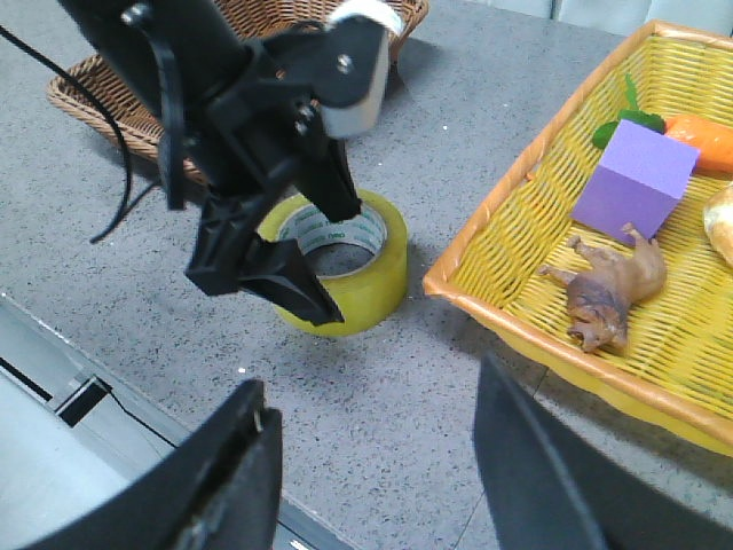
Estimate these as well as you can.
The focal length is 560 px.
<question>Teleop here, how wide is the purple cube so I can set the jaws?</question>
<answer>Approximately 58 mm</answer>
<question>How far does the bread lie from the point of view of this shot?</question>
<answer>Approximately 409 mm</answer>
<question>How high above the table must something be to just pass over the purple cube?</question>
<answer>Approximately 75 mm</answer>
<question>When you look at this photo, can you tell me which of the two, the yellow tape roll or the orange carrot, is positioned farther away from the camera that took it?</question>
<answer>The orange carrot</answer>
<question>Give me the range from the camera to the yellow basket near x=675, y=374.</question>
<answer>Approximately 358 mm</answer>
